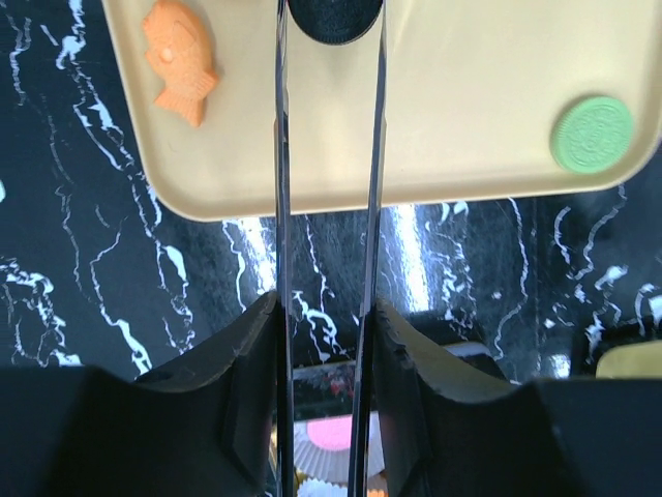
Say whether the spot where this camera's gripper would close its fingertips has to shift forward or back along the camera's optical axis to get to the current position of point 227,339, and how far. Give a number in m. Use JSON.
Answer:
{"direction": "back", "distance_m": 0.050}

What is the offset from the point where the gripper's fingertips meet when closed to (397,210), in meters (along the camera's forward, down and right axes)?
(0.117, -0.047, 0.045)

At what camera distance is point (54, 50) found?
0.755 feet

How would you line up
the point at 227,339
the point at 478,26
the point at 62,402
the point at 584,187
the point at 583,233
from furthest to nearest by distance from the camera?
the point at 583,233
the point at 584,187
the point at 478,26
the point at 227,339
the point at 62,402

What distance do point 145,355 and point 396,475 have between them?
0.862 feet

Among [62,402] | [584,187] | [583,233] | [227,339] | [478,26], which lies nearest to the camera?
[62,402]

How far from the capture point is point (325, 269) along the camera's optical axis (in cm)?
28.1

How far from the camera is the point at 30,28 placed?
0.226 m

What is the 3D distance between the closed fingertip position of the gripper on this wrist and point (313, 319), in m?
0.150

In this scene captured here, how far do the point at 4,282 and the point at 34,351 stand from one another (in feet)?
0.193

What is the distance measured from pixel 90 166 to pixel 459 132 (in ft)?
0.764

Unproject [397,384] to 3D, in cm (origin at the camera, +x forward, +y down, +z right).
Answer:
(9.7, 3.2, 1.6)

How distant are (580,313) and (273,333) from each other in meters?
0.264

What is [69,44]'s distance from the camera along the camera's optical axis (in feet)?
0.751

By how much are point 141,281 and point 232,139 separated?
122 millimetres

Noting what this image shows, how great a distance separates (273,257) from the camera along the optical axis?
0.911 ft

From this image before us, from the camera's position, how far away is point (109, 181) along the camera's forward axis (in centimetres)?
25.8

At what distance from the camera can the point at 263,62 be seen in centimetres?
23.0

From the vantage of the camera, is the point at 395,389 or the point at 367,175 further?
the point at 367,175

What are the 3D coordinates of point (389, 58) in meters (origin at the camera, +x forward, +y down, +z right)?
(0.230, -0.111, 0.033)

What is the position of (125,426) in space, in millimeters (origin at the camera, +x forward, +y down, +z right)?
(44, 19, -23)

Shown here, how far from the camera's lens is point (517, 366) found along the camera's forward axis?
1.024 ft

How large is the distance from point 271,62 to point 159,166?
0.092m

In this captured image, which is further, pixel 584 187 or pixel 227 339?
pixel 584 187

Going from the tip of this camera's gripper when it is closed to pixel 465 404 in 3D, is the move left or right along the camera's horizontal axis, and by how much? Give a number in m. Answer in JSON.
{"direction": "right", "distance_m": 0.019}

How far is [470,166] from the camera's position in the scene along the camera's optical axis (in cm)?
25.3
